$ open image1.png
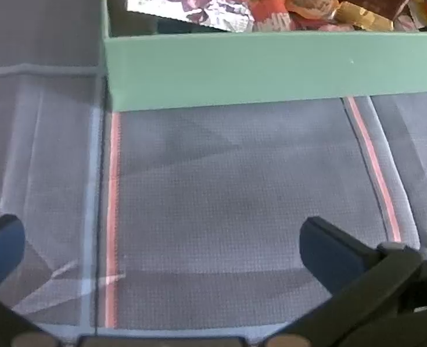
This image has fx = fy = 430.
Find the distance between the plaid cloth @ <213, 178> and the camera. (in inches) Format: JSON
{"answer_in": 9.0}
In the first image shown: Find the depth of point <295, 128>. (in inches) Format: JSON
{"answer_in": 9.9}
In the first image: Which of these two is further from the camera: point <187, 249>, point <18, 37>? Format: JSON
{"answer": "point <18, 37>"}
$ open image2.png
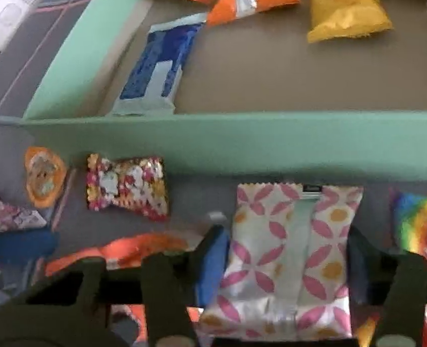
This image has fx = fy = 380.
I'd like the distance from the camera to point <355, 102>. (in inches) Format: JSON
{"answer_in": 7.2}
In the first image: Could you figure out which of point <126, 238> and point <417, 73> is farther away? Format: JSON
{"answer": "point <417, 73>"}
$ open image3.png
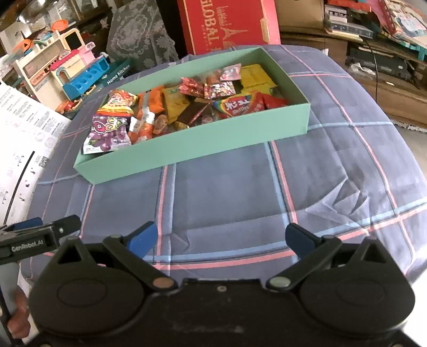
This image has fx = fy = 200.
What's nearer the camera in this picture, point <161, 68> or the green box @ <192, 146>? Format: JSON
{"answer": "green box @ <192, 146>"}
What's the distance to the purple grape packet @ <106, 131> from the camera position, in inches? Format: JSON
{"answer_in": 12.2}
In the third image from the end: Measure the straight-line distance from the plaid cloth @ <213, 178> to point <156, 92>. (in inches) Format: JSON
{"answer_in": 2.2}
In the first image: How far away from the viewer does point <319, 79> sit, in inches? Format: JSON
{"answer_in": 9.8}
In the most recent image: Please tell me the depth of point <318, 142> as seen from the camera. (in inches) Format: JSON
{"answer_in": 10.1}
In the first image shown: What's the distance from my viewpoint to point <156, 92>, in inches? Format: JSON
{"answer_in": 9.2}
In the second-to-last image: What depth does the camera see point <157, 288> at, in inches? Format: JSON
{"answer_in": 3.1}
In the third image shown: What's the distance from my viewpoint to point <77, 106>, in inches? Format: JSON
{"answer_in": 26.0}
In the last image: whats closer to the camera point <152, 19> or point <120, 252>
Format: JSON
{"answer": "point <120, 252>"}
